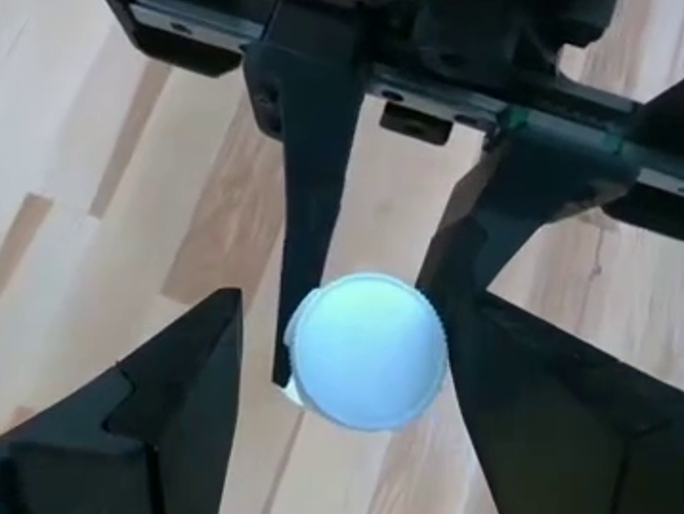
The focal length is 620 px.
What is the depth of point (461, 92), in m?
0.159
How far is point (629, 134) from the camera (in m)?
0.153
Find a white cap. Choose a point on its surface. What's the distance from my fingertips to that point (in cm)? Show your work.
Where the fingertips would meet: at (349, 312), depth: about 10.9 cm
White cap: at (363, 331), depth: about 10.6 cm
Forward = object depth - fingertip depth = 10.6 - 10.9 = -0.3 cm
Right of the fingertips: about 0.2 cm
Down from the fingertips: about 0.3 cm
Total distance = sqrt(forward^2 + right^2 + down^2) = sqrt((-0.3)^2 + 0.2^2 + 0.3^2) = 0.5 cm
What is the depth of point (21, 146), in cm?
33.9
